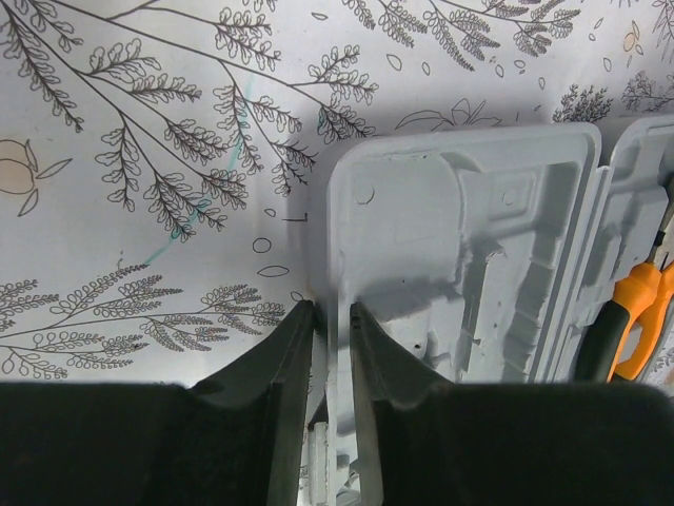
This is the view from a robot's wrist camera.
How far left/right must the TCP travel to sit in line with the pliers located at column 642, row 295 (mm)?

179 right

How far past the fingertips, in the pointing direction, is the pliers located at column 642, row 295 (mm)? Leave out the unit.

51

